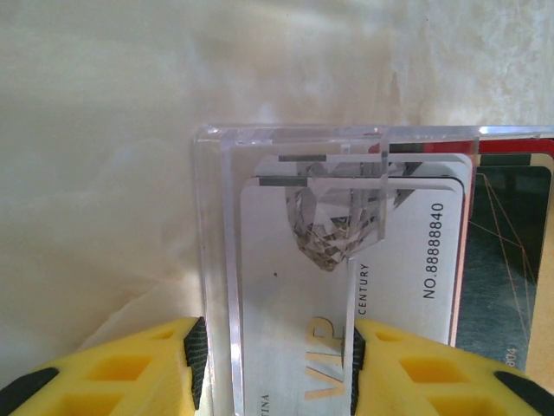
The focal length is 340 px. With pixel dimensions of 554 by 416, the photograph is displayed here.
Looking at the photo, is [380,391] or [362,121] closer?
[380,391]

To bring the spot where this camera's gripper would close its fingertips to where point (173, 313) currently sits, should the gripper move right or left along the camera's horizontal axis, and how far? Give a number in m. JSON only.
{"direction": "left", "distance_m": 0.028}

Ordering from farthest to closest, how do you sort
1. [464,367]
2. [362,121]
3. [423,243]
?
1. [362,121]
2. [423,243]
3. [464,367]

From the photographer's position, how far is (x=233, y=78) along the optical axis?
0.10m

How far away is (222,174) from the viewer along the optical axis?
0.318ft

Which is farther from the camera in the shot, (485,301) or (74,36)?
(485,301)

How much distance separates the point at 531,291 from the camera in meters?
0.10

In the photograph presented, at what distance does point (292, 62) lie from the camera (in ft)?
0.36

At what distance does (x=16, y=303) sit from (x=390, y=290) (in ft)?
0.28

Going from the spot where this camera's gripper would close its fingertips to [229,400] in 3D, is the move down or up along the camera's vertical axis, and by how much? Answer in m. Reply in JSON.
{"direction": "down", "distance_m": 0.028}

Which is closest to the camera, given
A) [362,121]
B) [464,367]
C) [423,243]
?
[464,367]

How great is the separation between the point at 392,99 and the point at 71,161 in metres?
0.13

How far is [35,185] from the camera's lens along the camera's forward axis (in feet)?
0.22

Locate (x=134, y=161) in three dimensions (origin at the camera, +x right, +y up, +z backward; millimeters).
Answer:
(-32, 12, -81)

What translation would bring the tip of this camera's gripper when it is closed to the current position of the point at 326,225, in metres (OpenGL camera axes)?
(0.015, 0.030, -0.001)

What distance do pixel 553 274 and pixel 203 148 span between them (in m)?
0.11

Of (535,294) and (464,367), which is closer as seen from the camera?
(464,367)

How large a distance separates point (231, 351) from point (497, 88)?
251mm

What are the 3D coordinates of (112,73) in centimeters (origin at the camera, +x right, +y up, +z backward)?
(-3.5, 3.0, -7.5)

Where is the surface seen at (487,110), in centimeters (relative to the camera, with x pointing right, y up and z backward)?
(14.7, 6.8, -22.9)

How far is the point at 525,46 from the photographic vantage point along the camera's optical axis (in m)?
0.26

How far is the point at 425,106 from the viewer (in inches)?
6.72

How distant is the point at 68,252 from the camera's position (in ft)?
0.24

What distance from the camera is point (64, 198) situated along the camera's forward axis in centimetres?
7.2

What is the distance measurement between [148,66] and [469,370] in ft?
0.31

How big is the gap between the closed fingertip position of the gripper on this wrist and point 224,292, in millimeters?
20
